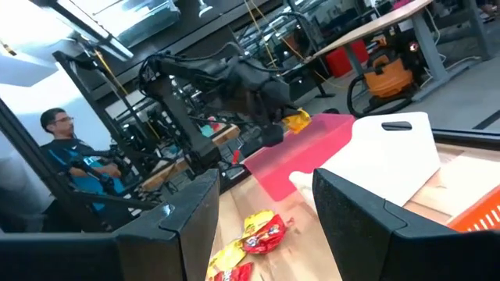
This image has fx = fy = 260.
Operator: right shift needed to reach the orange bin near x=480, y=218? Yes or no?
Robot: yes
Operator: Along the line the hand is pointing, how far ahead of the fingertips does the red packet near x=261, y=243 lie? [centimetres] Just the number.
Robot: 23.0
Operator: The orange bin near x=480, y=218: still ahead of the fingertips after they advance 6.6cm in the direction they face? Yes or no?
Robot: yes
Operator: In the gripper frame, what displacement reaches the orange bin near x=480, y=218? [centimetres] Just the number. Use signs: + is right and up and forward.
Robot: (18.8, -8.4, 8.3)
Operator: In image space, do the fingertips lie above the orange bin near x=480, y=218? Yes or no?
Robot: yes
